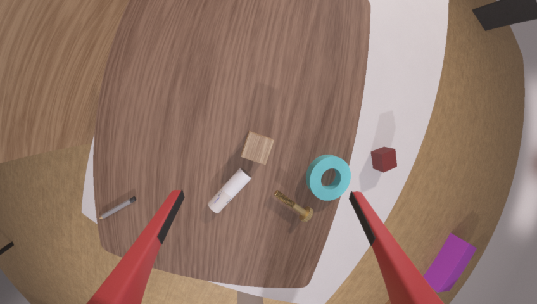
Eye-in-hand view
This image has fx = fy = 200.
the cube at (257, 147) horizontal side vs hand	Left.
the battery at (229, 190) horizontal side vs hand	Left.
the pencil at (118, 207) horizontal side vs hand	Left.
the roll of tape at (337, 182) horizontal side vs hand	Right.
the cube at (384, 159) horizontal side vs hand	Right.
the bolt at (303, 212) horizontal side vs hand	Right.
